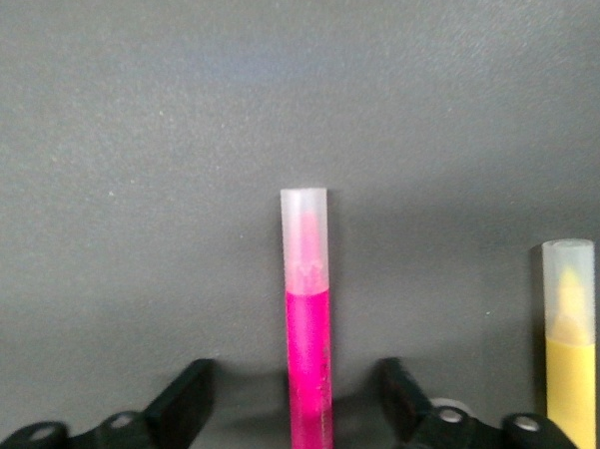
Prompt: TCP to the pink marker @ <306, 337>, side/vertical/depth components? No need to be exact.
Response: 1cm to the right, 3cm up and 3cm back from the fingertips.

